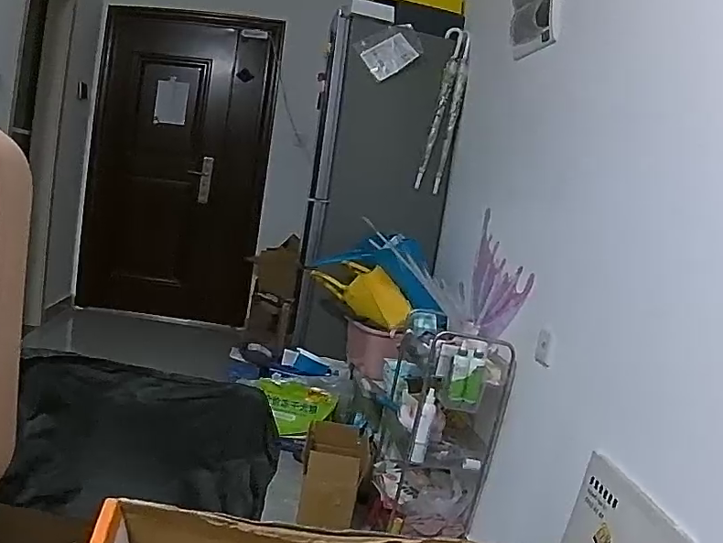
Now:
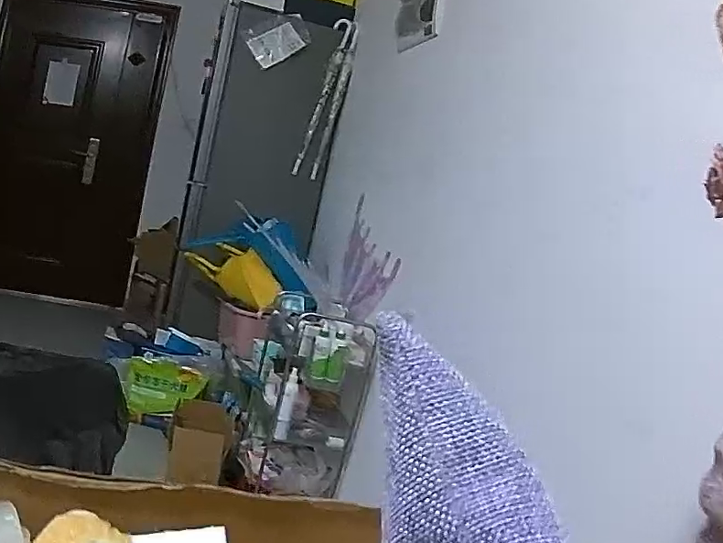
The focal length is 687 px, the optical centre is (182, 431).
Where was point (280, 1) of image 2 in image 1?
[390, 11]
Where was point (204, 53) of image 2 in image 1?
[317, 67]
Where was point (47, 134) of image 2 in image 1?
[159, 153]
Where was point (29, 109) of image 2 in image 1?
[140, 129]
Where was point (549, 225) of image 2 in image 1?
[691, 237]
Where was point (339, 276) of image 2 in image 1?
[471, 292]
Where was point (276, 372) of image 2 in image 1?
[411, 392]
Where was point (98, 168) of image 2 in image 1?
[213, 187]
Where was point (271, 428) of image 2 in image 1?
[407, 450]
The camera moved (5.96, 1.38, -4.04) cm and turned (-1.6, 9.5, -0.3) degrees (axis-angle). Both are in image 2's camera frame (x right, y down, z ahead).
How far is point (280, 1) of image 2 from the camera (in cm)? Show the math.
Match in image 1: (390, 11)
Lens distortion: too large to triangulate
Depth ≈ 244.5 cm
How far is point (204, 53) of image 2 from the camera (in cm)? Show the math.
Match in image 1: (317, 67)
Lens distortion: too large to triangulate
Depth ≈ 401.8 cm
